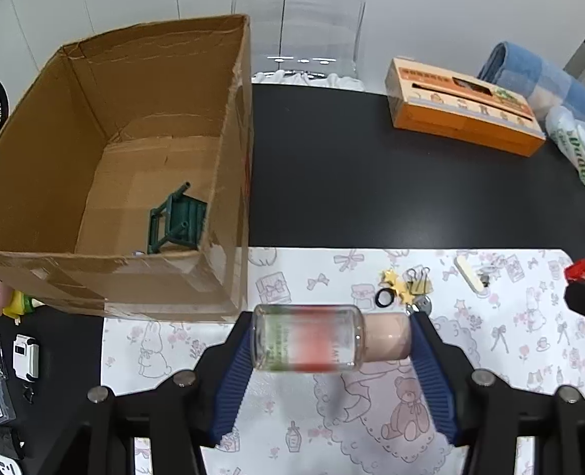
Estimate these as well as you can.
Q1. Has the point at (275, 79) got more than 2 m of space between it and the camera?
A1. no

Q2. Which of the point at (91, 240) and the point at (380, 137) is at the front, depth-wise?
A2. the point at (91, 240)

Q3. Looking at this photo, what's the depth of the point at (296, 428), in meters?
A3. ~0.317 m

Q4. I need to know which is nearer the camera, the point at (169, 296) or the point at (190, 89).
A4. the point at (169, 296)

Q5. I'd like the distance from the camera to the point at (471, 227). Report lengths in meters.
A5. ~0.439 m

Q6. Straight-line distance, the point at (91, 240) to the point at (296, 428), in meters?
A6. ~0.373 m

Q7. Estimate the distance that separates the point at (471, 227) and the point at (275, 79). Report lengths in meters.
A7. ~0.806 m

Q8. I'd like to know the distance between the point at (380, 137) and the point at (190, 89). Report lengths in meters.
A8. ~0.322 m

